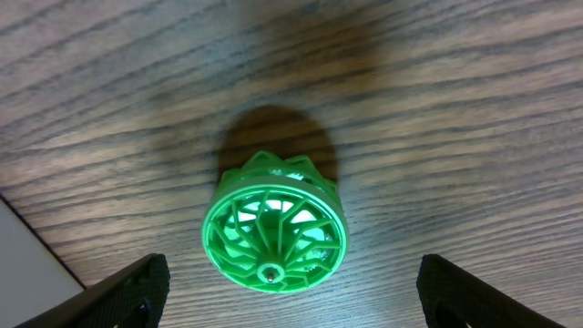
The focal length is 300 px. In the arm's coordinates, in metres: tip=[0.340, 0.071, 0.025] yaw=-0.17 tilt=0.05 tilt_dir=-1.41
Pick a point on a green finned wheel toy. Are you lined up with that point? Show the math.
Green finned wheel toy: pixel (276, 229)
Where the gripper would land: (288, 271)
Gap right in the picture ≈ -0.004 m
Gap up in the picture ≈ 0.012 m
Picture right, in the arm's axes = (cos(yaw), sin(yaw)) = (cos(-0.17), sin(-0.17)) = (0.986, -0.169)
Picture up, in the arm's axes = (-sin(yaw), cos(yaw)) = (0.169, 0.986)
Move = gap right * picture right + gap up * picture up = -0.004 * (0.986, -0.169) + 0.012 * (0.169, 0.986) = (-0.002, 0.013) m
New position = tip + move = (0.340, 0.071) + (-0.002, 0.013) = (0.338, 0.084) m
Length of the move = sqrt((-0.002)^2 + 0.013^2) = 0.013 m
Lined up (within 0.02 m)? 0.013 < 0.02, so yes
